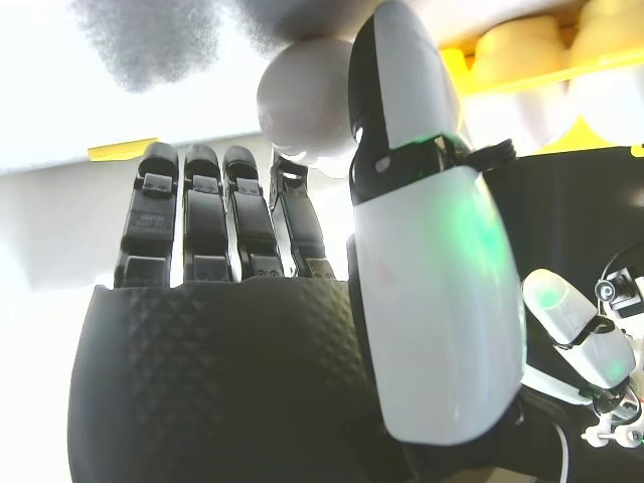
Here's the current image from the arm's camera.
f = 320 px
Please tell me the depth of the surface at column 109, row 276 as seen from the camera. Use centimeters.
about 33.9 cm
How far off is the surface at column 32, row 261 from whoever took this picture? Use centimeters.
about 30.0 cm
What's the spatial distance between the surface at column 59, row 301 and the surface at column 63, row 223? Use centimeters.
about 8.0 cm
